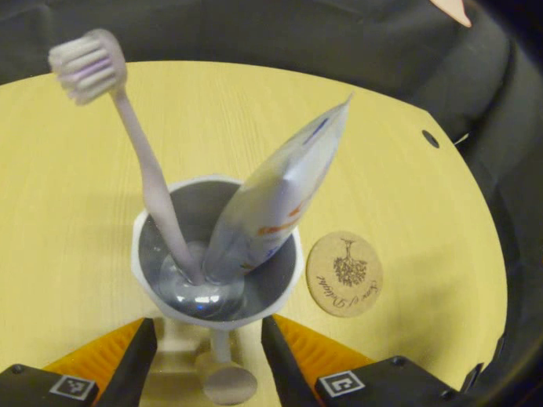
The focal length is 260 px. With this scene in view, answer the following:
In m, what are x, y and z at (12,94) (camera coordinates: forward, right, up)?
(0.220, -0.432, 0.242)

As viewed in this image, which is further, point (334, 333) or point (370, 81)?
point (370, 81)

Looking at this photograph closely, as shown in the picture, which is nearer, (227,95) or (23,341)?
(23,341)

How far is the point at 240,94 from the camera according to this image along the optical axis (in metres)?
0.35

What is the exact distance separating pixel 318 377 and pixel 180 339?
5.53 inches

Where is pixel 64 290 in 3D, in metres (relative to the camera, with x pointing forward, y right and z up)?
(0.141, -0.163, -0.082)

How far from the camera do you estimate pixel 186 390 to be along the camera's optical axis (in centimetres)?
14.3

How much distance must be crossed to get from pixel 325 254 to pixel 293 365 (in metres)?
0.16

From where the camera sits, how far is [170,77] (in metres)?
0.33

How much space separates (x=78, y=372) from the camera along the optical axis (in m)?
0.05

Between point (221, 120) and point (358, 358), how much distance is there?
311 mm

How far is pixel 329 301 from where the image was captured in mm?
221

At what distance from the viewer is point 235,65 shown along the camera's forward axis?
0.40m

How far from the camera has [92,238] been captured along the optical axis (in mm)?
174

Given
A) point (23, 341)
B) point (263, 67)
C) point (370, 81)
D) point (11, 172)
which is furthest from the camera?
point (370, 81)

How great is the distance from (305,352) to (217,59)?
558 millimetres

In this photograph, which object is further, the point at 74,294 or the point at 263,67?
the point at 263,67

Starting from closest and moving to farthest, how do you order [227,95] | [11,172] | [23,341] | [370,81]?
1. [23,341]
2. [11,172]
3. [227,95]
4. [370,81]

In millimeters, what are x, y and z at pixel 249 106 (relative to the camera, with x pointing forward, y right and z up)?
(338, -24, 159)

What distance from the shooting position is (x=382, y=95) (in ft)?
1.81

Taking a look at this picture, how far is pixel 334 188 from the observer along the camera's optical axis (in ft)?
0.99

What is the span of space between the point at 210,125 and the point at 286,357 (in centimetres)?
28.8

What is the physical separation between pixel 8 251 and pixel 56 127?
0.630 ft
